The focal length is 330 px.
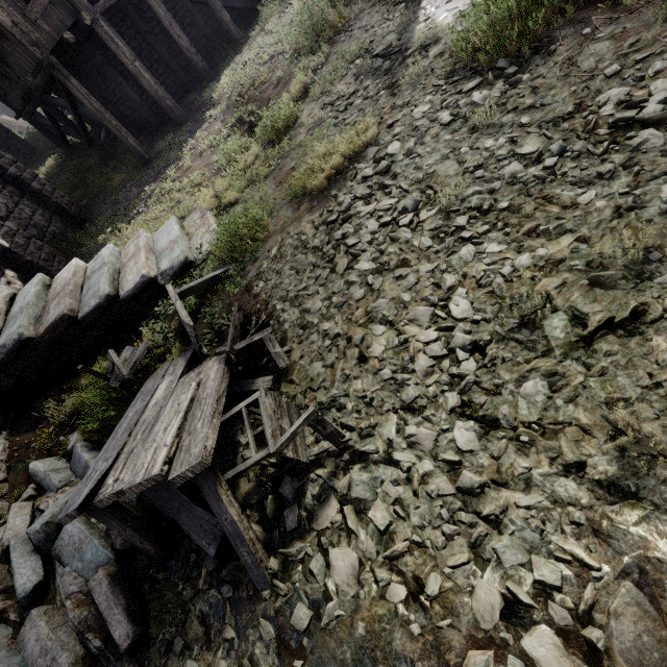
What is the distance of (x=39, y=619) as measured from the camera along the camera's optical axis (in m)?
3.23

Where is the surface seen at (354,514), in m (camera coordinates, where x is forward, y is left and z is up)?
(2.65, -0.17, -1.44)

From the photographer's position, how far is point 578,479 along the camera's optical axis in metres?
2.04

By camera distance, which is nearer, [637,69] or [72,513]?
[72,513]

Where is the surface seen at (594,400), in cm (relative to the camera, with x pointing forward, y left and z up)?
(219, -171, -44)

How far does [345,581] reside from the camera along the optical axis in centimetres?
245

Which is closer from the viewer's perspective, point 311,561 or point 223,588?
point 311,561

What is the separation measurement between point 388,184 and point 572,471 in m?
3.73

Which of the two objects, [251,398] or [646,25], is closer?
[251,398]

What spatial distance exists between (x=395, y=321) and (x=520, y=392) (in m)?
1.30

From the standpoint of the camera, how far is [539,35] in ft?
13.7

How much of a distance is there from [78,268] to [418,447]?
820cm

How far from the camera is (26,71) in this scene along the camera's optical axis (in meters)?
12.7

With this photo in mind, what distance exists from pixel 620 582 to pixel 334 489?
1.87 metres

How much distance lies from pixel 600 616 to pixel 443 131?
488 cm

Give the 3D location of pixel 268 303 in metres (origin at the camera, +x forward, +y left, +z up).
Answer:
(4.64, 0.91, 0.41)

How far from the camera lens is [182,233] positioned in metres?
7.39

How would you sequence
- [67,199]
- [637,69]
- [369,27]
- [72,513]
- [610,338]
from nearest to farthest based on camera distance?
[610,338] → [72,513] → [637,69] → [369,27] → [67,199]

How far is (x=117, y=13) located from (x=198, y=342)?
1785 cm

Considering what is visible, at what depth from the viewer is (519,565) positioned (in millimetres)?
2004

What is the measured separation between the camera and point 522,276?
2699mm

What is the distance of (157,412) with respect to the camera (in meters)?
3.66

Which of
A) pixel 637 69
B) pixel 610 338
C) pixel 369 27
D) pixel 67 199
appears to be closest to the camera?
pixel 610 338
